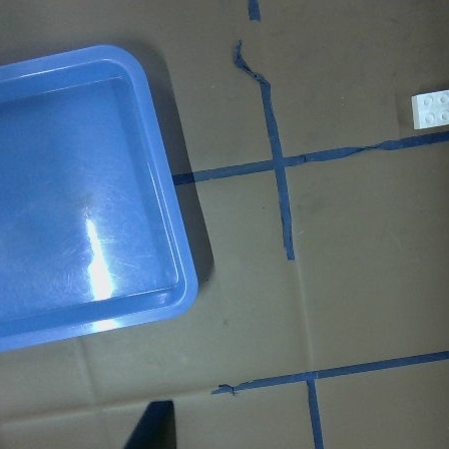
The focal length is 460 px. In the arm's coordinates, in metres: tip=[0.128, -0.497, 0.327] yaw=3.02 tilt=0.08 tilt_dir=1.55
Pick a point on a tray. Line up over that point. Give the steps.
Tray: at (57, 200)
Going straight down, the gripper lands at: (289, 240)
Offset right in the image ≈ -0.235 m
Offset up in the image ≈ 0.047 m
Image right, in the arm's axes = (cos(yaw), sin(yaw)) = (cos(3.02), sin(3.02)) = (-0.993, 0.121)
Image up, in the arm's axes = (-sin(yaw), cos(yaw)) = (-0.121, -0.993)
Move = offset right * image right + offset up * image up = -0.235 * (-0.993, 0.121) + 0.047 * (-0.121, -0.993) = (0.228, -0.075) m
New position = tip + move = (0.128, -0.497) + (0.228, -0.075) = (0.356, -0.572) m
Length of the move = sqrt(0.228^2 + (-0.075)^2) = 0.240 m
Lined up to begin with (within 0.02 m)? 0.240 >= 0.02, so no
